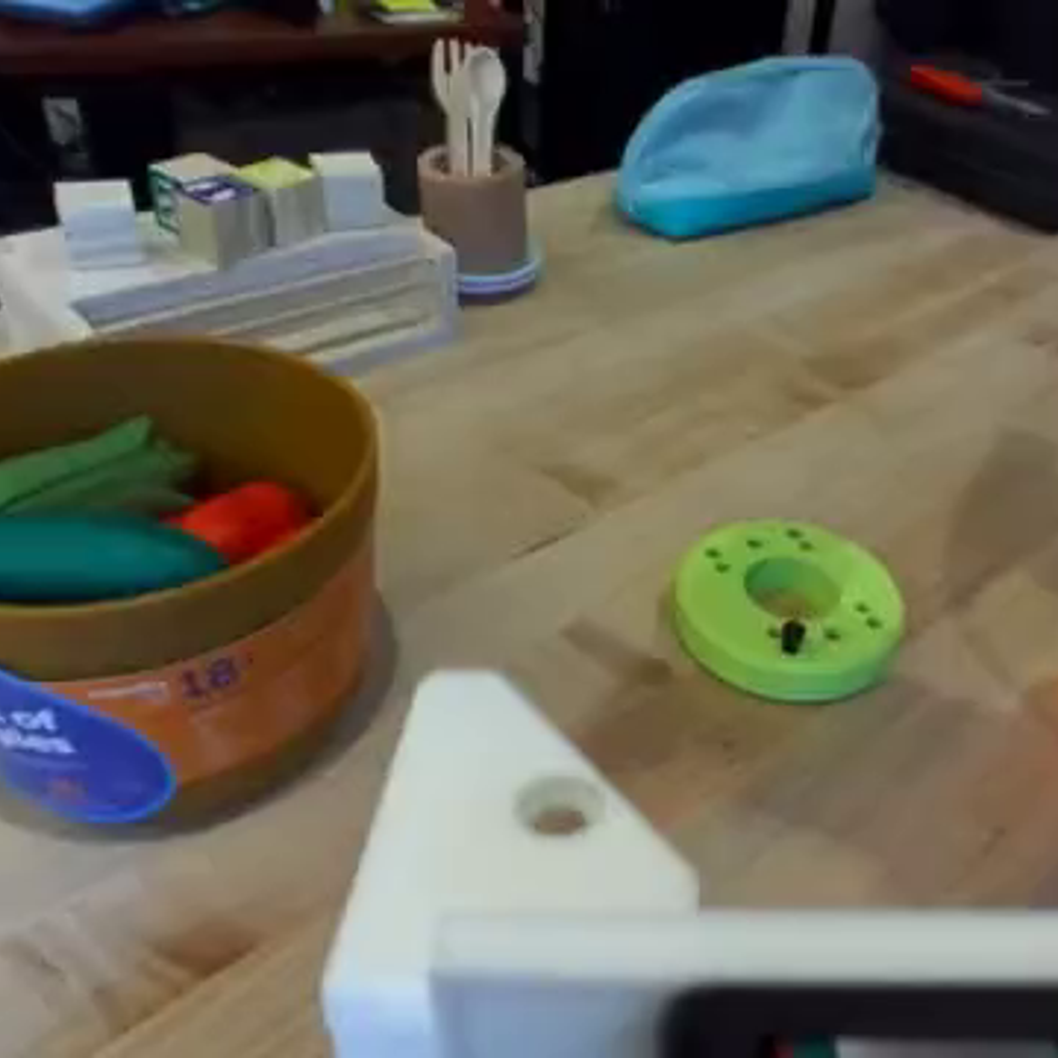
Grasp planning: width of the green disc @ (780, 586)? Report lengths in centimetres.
Just about 8.8 cm.
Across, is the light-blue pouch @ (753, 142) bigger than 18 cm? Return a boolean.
false
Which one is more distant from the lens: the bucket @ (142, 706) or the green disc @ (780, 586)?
That would be the green disc.
